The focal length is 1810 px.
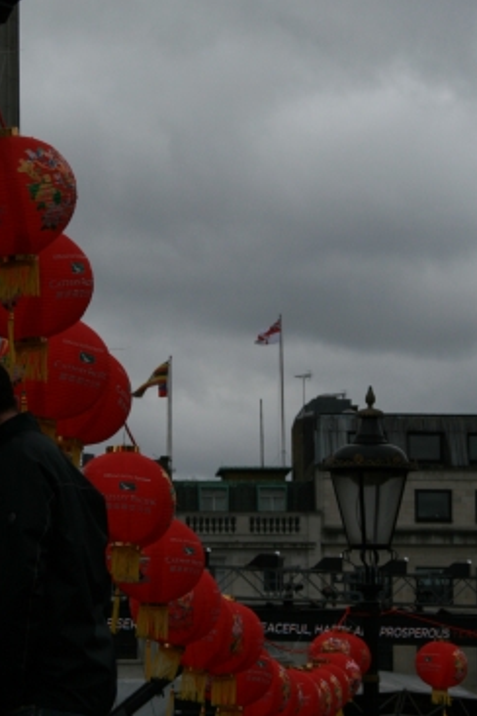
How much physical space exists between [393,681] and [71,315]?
105 ft

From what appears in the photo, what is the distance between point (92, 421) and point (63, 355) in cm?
82

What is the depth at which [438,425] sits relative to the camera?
73.0 meters

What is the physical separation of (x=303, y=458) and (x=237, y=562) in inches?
387

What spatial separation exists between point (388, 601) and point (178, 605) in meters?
27.2

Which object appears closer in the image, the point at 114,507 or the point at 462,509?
the point at 114,507

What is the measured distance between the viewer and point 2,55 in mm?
14089

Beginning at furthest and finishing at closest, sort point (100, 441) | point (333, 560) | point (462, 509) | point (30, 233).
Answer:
point (462, 509) → point (333, 560) → point (100, 441) → point (30, 233)

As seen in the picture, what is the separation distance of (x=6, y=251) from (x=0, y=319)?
1809 millimetres

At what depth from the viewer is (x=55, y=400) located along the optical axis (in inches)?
425

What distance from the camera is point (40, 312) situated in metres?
9.35

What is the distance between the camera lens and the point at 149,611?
15.6 metres

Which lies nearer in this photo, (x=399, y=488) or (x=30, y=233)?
(x=30, y=233)

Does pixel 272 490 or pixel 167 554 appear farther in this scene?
pixel 272 490

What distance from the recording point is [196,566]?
15445 millimetres

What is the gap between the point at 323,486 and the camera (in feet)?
227

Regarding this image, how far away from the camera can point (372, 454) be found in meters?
13.1

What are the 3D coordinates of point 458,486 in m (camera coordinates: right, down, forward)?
(8.50, 4.95, 70.05)

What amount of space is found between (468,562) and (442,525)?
484cm

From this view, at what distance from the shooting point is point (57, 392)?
424 inches

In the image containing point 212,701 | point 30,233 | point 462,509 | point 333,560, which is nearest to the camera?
point 30,233

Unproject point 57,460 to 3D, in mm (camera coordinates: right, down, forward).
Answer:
(-509, 289, 5086)

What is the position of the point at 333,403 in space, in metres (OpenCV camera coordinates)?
(4.07, 1.97, 77.71)
